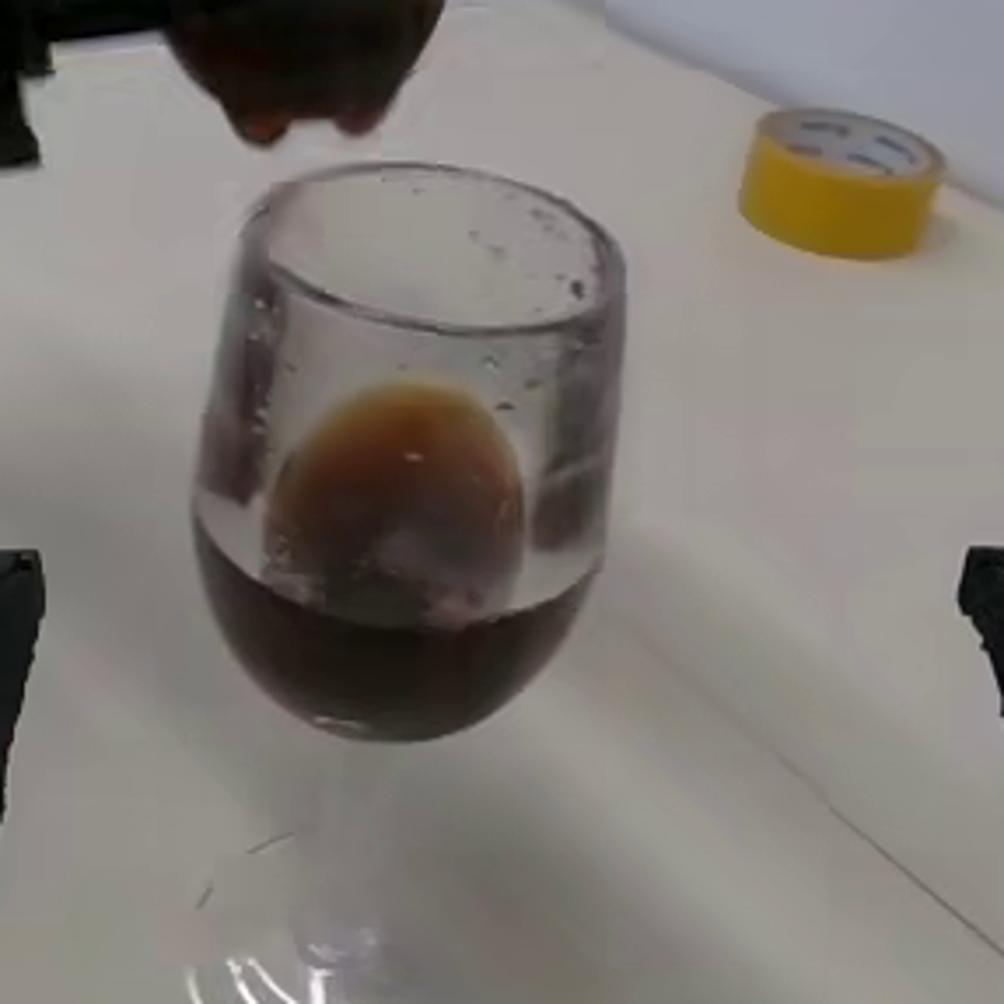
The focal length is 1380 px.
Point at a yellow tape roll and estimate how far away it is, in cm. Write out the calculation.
Location: (837, 183)
Edges: (748, 166), (933, 203)
Span in the image = sqrt((933 - 748)^2 + (203 - 166)^2) = 189 px
Actual span: about 8.2 cm
Depth = focal length * actual span / span in the image = 1380 * 8.2 / 189 = 59.9 cm
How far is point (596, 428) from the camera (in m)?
0.224
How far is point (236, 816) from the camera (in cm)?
33.4
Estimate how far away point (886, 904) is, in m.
0.332
